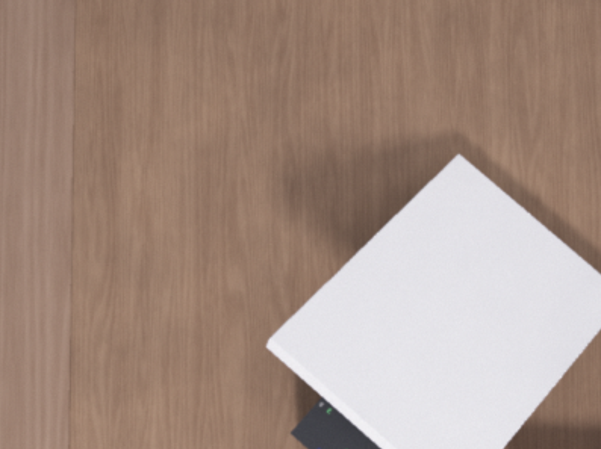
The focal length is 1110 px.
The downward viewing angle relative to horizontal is 77°.
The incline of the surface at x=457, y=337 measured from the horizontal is 23°.
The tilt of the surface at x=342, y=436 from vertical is 90°.
